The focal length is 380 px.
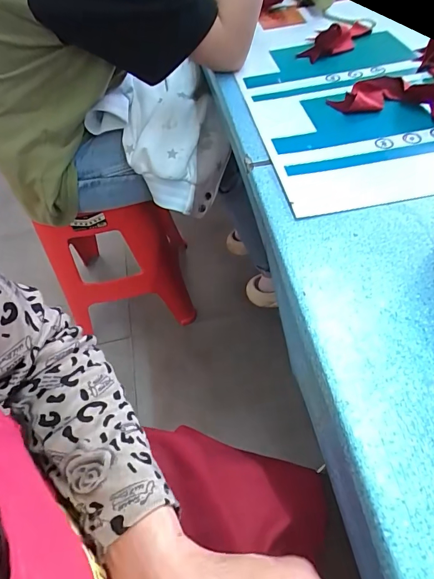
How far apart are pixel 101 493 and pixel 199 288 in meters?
1.211

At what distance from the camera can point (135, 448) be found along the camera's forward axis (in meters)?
0.262

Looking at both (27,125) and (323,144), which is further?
(27,125)

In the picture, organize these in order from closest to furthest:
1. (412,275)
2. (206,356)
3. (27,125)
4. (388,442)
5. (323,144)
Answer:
(388,442), (412,275), (323,144), (27,125), (206,356)

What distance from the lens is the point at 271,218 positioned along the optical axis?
0.394 m

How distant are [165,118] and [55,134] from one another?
0.629 ft

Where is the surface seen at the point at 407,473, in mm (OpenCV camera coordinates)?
(122, 118, 245)

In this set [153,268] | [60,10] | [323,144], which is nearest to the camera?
[323,144]

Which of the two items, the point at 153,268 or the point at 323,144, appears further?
the point at 153,268

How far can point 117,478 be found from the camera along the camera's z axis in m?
0.239

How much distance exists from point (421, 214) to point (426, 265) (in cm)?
6.6

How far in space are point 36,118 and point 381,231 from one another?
1.910ft

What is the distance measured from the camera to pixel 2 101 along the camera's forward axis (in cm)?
62.0

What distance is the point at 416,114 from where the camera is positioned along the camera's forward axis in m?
0.474

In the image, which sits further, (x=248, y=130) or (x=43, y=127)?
(x=43, y=127)

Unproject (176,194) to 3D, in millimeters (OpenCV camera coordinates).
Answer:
(-74, -171, 693)

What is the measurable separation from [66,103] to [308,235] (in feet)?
1.572

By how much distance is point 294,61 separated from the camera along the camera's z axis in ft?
1.996

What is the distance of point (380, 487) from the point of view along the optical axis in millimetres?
241

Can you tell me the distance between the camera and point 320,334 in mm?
310

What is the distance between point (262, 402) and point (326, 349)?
0.845 metres

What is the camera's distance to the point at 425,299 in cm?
31.9

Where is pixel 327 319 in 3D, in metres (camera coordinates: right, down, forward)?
(0.091, 0.025, 0.317)
